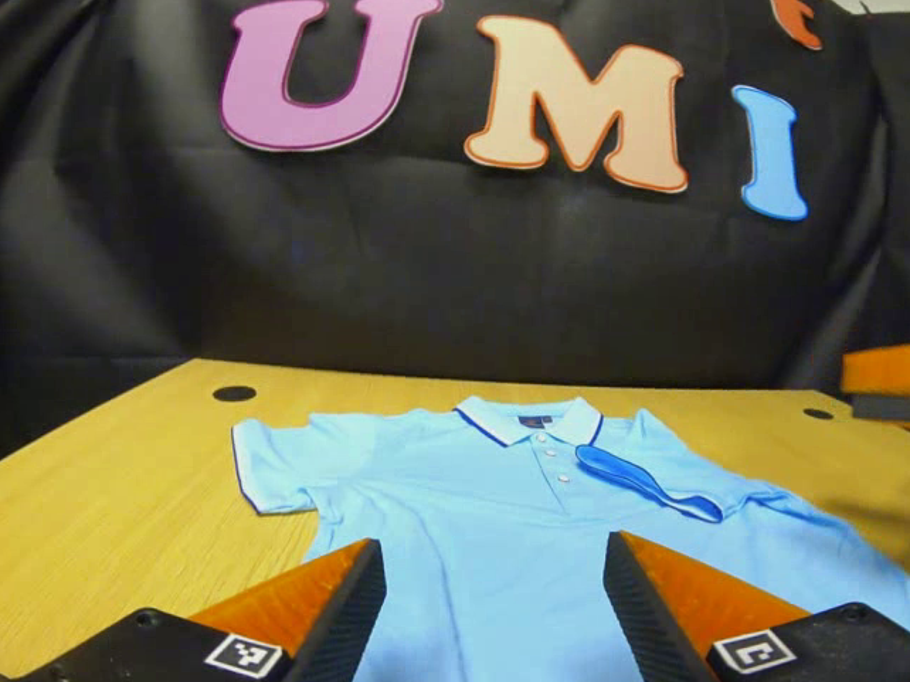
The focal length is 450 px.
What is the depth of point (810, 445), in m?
0.405
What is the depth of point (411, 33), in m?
0.471
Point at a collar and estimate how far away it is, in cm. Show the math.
Location: (574, 426)
Endpoints: (466, 420), (601, 422)
Apparent size = sqrt((601 - 466)^2 + (422 - 420)^2) = 135 px
Real size ≈ 13.7 cm
Distance from the camera = focal length * real size / apparent size = 450 * 13.7 / 135 = 45.7 cm
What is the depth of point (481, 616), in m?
0.192
